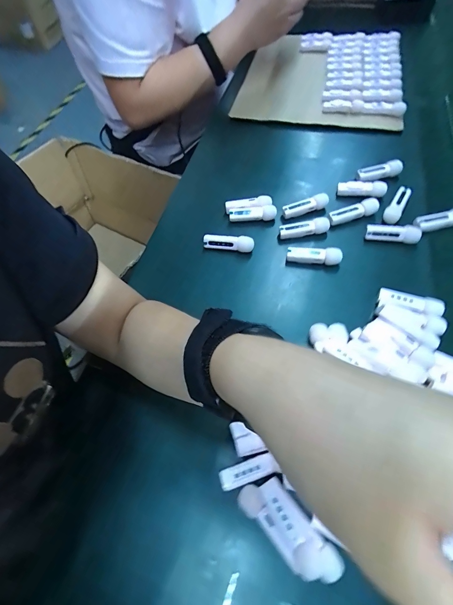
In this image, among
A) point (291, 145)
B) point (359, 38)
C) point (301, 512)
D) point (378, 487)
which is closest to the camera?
point (378, 487)

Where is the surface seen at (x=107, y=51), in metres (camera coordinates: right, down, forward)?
(-0.177, -0.373, 0.442)

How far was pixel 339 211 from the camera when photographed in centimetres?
39.3

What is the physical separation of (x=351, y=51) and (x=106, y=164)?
1.873 feet

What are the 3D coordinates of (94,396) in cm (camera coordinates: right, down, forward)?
(-12.4, 8.8, 27.8)

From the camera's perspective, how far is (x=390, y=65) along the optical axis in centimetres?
56.7

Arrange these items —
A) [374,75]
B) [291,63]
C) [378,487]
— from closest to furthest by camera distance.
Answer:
[378,487] → [374,75] → [291,63]

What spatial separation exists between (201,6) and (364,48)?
0.342m

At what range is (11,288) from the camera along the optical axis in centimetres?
17.5

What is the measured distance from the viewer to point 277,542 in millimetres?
225

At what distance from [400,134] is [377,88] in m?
0.133

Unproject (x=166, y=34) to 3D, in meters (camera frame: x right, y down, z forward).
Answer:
(-0.101, -0.450, 0.499)

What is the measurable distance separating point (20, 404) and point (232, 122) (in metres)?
0.555

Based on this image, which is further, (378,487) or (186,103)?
(186,103)

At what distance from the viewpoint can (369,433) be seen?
0.082 m

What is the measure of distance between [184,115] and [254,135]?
0.192m

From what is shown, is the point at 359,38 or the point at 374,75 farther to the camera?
the point at 359,38

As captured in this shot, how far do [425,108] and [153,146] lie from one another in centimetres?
52.5

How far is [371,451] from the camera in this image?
8.1 centimetres

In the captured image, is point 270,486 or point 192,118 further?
point 192,118

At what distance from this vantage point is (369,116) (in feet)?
1.661

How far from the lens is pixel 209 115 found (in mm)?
581

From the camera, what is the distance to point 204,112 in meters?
0.582
